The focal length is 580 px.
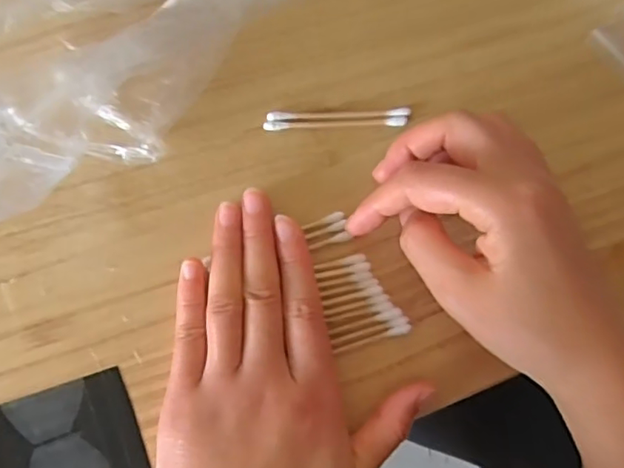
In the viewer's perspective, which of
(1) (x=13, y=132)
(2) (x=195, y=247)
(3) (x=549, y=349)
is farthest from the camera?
(2) (x=195, y=247)

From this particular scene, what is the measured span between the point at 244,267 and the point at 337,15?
13.7 cm

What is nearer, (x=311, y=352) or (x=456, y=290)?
(x=456, y=290)

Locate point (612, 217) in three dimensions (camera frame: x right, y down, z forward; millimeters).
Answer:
(155, -9, 297)

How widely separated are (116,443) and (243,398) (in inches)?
2.68

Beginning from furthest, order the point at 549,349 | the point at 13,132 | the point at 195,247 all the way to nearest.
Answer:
the point at 195,247 > the point at 13,132 > the point at 549,349

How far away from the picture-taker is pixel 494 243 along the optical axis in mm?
224

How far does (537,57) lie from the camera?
0.30 m

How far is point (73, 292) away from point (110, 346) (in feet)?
0.10

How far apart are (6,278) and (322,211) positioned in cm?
15.5

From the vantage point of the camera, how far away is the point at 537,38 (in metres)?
0.30

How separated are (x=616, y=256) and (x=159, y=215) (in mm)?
231

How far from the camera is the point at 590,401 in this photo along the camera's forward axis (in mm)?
223

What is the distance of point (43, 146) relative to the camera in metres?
0.26

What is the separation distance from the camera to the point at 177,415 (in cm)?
25.2

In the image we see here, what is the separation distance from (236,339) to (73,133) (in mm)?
122

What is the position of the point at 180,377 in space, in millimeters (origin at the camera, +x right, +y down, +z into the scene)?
(-59, 64, 258)

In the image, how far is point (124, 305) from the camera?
27.5 cm

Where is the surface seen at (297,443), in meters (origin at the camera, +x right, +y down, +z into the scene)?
(-0.006, 0.089, 0.245)

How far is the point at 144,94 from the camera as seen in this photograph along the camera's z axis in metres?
0.28

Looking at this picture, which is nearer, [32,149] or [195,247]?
[32,149]

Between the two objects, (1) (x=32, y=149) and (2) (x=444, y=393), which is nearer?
(1) (x=32, y=149)

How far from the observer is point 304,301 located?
261 millimetres
